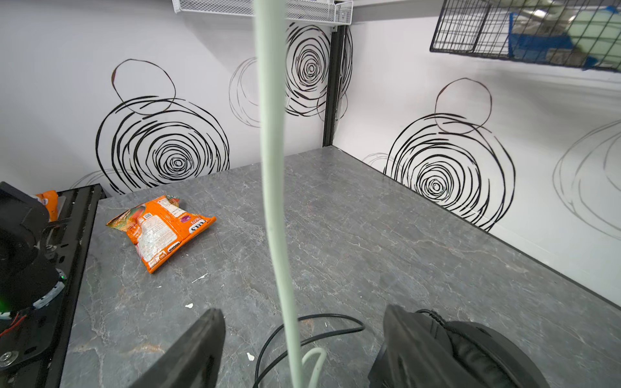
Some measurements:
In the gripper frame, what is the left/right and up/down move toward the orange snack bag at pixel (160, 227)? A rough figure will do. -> 10 inches to the left, 5 inches down.
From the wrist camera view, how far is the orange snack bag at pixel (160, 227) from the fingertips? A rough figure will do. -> Roughly 15 inches.
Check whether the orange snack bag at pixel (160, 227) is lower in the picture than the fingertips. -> No.
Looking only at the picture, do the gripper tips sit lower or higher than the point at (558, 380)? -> Higher.
